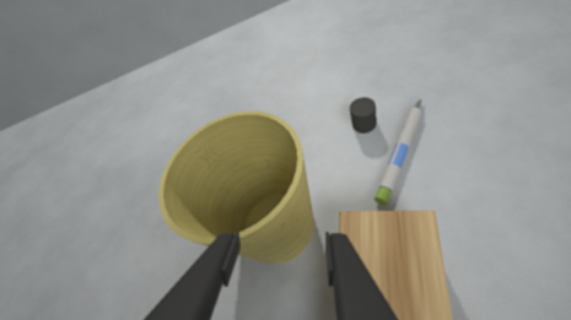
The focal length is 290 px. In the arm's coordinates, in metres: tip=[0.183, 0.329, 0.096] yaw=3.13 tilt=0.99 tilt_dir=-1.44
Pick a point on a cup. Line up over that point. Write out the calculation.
Cup: at (241, 186)
Going straight down, the gripper lands at: (332, 294)
Offset right in the picture ≈ -0.064 m
Offset up in the picture ≈ 0.075 m
Picture right, in the arm's axes = (cos(yaw), sin(yaw)) = (cos(3.13), sin(3.13)) = (-1.000, 0.012)
Picture up, in the arm's axes = (-sin(yaw), cos(yaw)) = (-0.012, -1.000)
Move = offset right × picture right + offset up × picture up = -0.064 × (-1.000, 0.012) + 0.075 × (-0.012, -1.000) = (0.063, -0.076) m
Target = tip + move = (0.183, 0.329) + (0.063, -0.076) = (0.246, 0.253) m
Distance to move = √(0.063² + (-0.076)²) = 0.099 m
Lined up to begin with (within 0.02 m)? 0.099 ≥ 0.02, so no
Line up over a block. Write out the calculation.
Block: at (414, 299)
Going straight down, the gripper lands at: (332, 294)
Offset right in the picture ≈ 0.048 m
Offset up in the picture ≈ -0.010 m
Picture right, in the arm's axes = (cos(yaw), sin(yaw)) = (cos(3.13), sin(3.13)) = (-1.000, 0.012)
Picture up, in the arm's axes = (-sin(yaw), cos(yaw)) = (-0.012, -1.000)
Move = offset right × picture right + offset up × picture up = 0.048 × (-1.000, 0.012) + (-0.010) × (-0.012, -1.000) = (-0.048, 0.011) m
Target = tip + move = (0.183, 0.329) + (-0.048, 0.011) = (0.135, 0.340) m
Distance to move = √((-0.048)² + 0.011²) = 0.049 m
Lined up to begin with (within 0.02 m)? 0.049 ≥ 0.02, so no
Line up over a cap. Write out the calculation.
Cap: at (364, 114)
Going straight down, the gripper lands at: (332, 294)
Offset right in the picture ≈ 0.037 m
Offset up in the picture ≈ 0.137 m
Picture right, in the arm's axes = (cos(yaw), sin(yaw)) = (cos(3.13), sin(3.13)) = (-1.000, 0.012)
Picture up, in the arm's axes = (-sin(yaw), cos(yaw)) = (-0.012, -1.000)
Move = offset right × picture right + offset up × picture up = 0.037 × (-1.000, 0.012) + 0.137 × (-0.012, -1.000) = (-0.039, -0.137) m
Target = tip + move = (0.183, 0.329) + (-0.039, -0.137) = (0.144, 0.192) m
Distance to move = √((-0.039)² + (-0.137)²) = 0.142 m
Lined up to begin with (within 0.02 m)? 0.142 ≥ 0.02, so no
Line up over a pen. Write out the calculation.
Pen: at (398, 155)
Going straight down, the gripper lands at: (332, 294)
Offset right in the picture ≈ 0.061 m
Offset up in the picture ≈ 0.101 m
Picture right, in the arm's axes = (cos(yaw), sin(yaw)) = (cos(3.13), sin(3.13)) = (-1.000, 0.012)
Picture up, in the arm's axes = (-sin(yaw), cos(yaw)) = (-0.012, -1.000)
Move = offset right × picture right + offset up × picture up = 0.061 × (-1.000, 0.012) + 0.101 × (-0.012, -1.000) = (-0.062, -0.100) m
Target = tip + move = (0.183, 0.329) + (-0.062, -0.100) = (0.121, 0.229) m
Distance to move = √((-0.062)² + (-0.100)²) = 0.118 m
Lined up to begin with (within 0.02 m)? 0.118 ≥ 0.02, so no
